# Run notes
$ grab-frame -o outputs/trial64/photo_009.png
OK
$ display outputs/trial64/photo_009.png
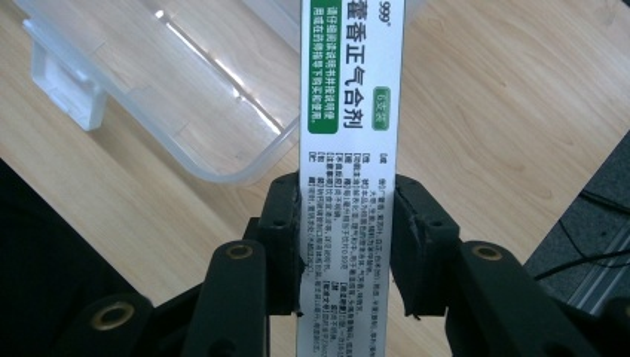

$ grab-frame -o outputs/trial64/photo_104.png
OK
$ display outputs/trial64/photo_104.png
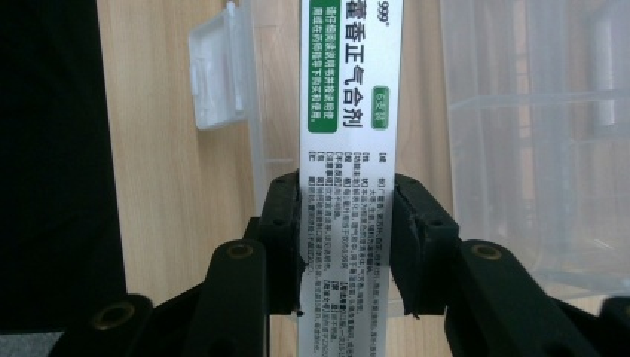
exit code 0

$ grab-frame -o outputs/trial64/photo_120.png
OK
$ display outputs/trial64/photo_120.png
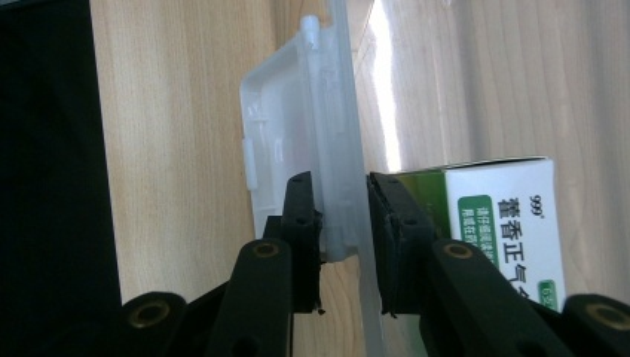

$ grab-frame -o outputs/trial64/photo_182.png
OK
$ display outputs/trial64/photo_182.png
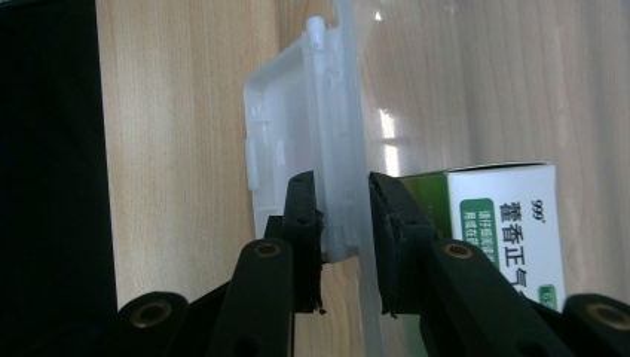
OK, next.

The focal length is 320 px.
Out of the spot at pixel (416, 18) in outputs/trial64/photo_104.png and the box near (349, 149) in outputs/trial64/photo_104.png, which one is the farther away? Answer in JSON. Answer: {"value": "spot at pixel (416, 18) in outputs/trial64/photo_104.png"}
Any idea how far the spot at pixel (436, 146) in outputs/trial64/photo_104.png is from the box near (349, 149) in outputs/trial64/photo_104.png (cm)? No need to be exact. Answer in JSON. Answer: {"value_cm": 23}
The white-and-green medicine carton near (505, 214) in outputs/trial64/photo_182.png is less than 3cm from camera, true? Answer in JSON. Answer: {"value": false}
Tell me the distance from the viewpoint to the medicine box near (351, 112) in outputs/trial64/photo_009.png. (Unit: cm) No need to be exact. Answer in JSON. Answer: {"value_cm": 9}
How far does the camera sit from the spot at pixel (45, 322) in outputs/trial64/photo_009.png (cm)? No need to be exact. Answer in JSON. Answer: {"value_cm": 32}
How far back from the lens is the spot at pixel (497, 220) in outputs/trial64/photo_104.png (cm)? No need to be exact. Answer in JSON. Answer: {"value_cm": 31}
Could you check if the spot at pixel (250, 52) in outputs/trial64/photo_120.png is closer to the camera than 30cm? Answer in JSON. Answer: {"value": true}
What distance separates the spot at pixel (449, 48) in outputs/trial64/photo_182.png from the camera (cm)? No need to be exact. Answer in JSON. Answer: {"value_cm": 18}
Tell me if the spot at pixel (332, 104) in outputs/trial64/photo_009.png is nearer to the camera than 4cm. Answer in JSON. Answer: {"value": false}
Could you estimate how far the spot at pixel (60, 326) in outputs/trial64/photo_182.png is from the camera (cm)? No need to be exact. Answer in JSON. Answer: {"value_cm": 22}
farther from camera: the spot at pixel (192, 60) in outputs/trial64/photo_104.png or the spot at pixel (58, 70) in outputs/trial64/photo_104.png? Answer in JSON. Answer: {"value": "spot at pixel (58, 70) in outputs/trial64/photo_104.png"}
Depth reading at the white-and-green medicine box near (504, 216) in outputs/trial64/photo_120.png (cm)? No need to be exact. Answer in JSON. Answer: {"value_cm": 8}
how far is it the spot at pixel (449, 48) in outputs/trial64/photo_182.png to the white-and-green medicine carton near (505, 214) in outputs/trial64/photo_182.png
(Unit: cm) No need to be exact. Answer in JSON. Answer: {"value_cm": 13}
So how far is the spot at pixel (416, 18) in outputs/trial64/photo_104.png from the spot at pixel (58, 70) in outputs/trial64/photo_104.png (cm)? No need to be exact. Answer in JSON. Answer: {"value_cm": 34}
